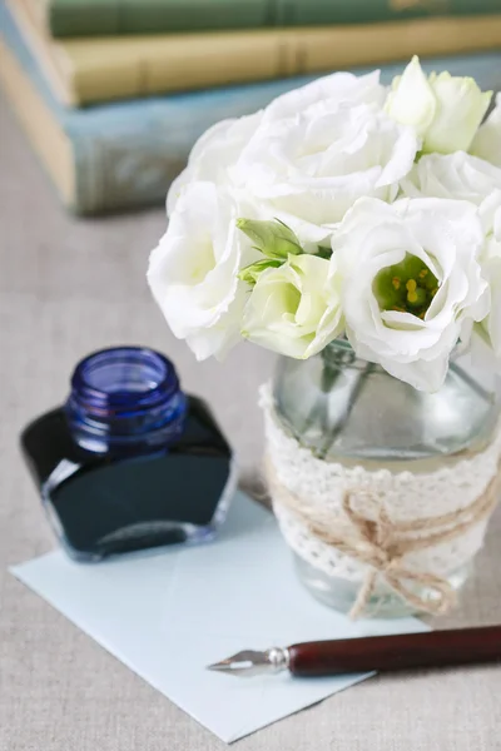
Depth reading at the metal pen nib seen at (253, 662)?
21.4 inches.
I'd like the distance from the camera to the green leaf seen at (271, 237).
19.6 inches.
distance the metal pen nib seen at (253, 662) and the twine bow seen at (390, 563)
1.9 inches.
